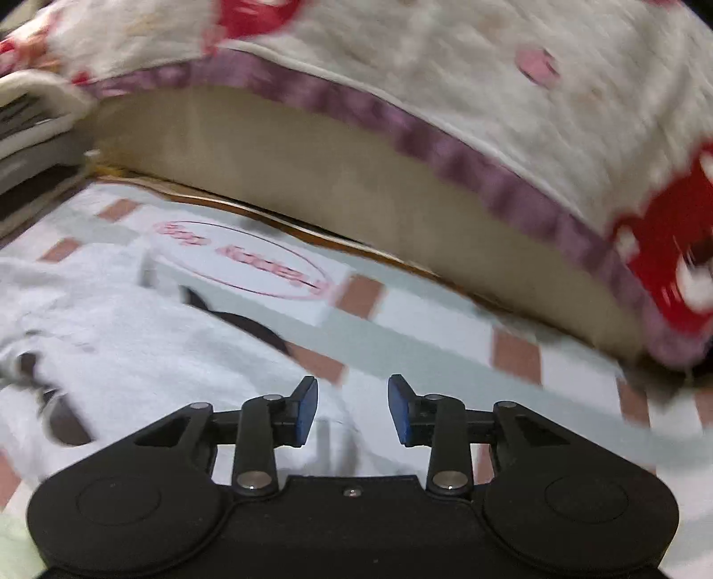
Question: Compute the depth of the spot at (264, 263) in camera coordinates. Use millimetres.
Answer: about 391 mm

Question: Out of the spot at (476, 83) and the spot at (118, 113), which is closer in?
Answer: the spot at (476, 83)

Question: How far is the spot at (476, 83) from the spot at (118, 113)? Use millimetres.
Answer: about 651 mm

Question: At what distance from the camera does the spot at (373, 251) appear? Use millimetres.
Answer: about 433 mm

Question: what's the real distance the spot at (473, 177) to the spot at (91, 211)
Use millimetres.
Answer: about 592 mm

Question: Please estimate how far the spot at (243, 123) lies from the spot at (264, 263). Use millimetres.
Answer: about 209 mm

